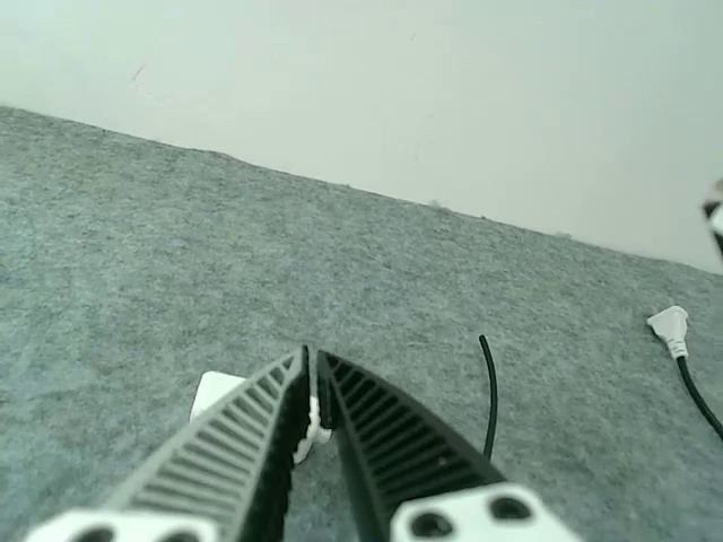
Tell me how far into the scene the two-prong plug near 669,325 sits, measured from the camera. -> It's roughly 36 cm from the lens.
Give the depth of the surface at 407,51 relative to the camera. -> 37 cm from the camera.
What is the true 3D distance from the two-prong plug near 669,325 to the surface at 412,307? -> About 19 cm apart.
Pick the nearer of the surface at 69,182 and the surface at 670,159. -> the surface at 69,182
Report the depth value at the surface at 682,398. -> Approximately 32 cm.
